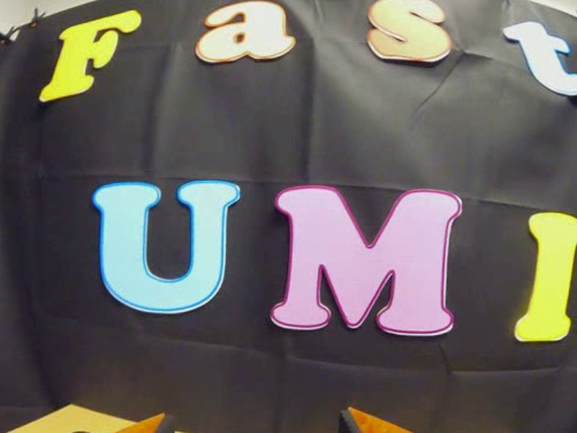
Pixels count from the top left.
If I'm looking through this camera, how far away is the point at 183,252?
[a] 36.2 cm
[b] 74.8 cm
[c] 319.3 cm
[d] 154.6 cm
b
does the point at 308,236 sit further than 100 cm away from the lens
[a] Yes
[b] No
b
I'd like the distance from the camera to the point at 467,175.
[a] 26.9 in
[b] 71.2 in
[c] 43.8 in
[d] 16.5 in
a
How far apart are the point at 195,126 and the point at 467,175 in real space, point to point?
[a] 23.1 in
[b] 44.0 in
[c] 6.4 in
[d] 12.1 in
a
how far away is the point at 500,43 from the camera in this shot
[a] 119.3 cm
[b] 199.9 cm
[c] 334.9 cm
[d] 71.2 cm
d
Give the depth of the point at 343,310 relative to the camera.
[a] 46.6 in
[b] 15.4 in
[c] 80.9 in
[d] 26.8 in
d
